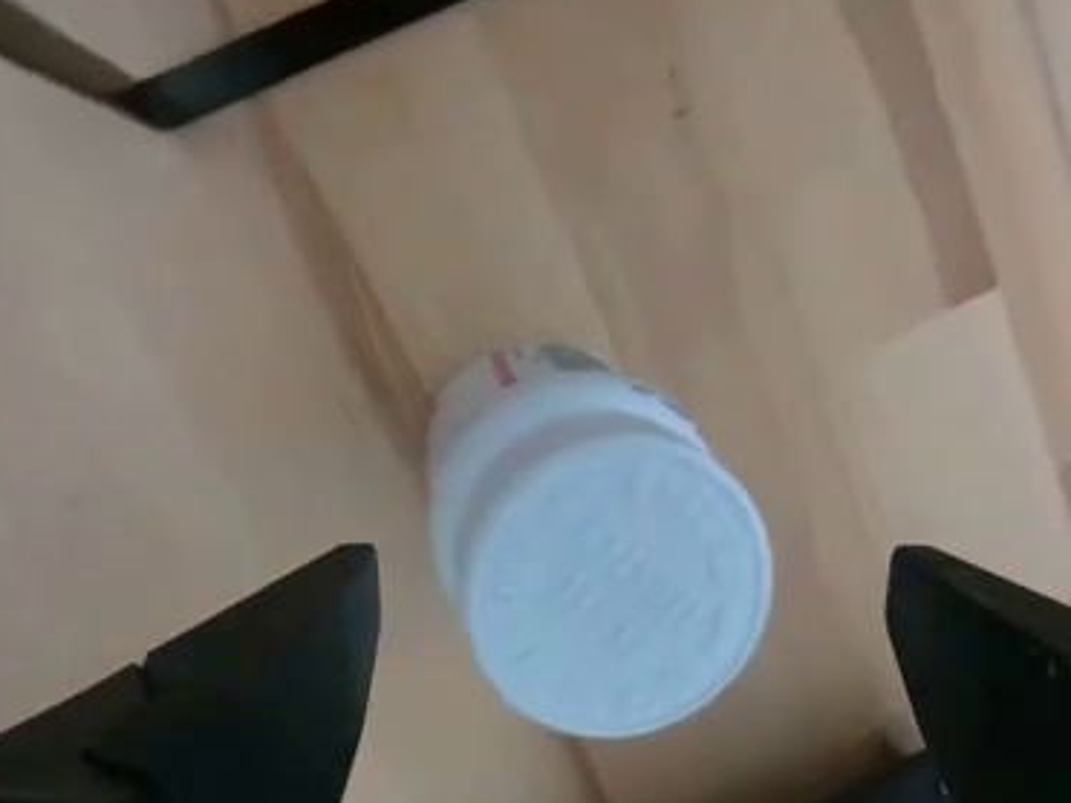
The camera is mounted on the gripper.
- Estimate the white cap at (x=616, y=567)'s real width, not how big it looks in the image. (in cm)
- That'd be about 3.7 cm.
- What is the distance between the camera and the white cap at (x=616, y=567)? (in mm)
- It's roughly 110 mm from the lens.
